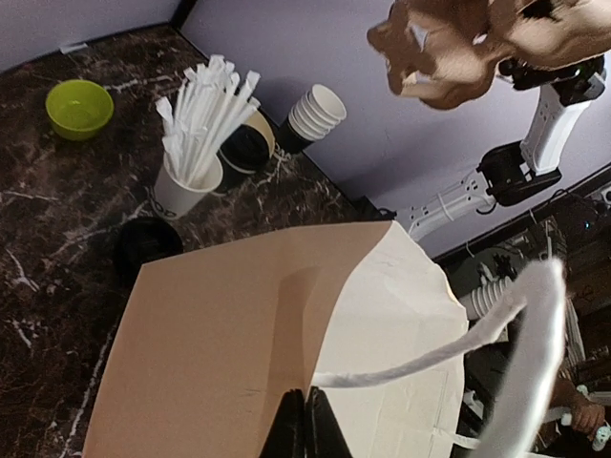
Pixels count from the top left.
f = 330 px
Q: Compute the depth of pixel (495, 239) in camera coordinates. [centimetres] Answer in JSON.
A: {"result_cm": 76.2}
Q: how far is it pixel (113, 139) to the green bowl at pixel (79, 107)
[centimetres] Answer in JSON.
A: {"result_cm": 8.5}
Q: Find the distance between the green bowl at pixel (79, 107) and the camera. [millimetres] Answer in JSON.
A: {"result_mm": 435}
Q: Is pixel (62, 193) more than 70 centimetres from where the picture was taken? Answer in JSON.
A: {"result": false}
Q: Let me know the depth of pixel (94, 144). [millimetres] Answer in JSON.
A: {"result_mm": 450}
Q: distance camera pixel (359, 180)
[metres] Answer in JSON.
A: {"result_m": 0.860}
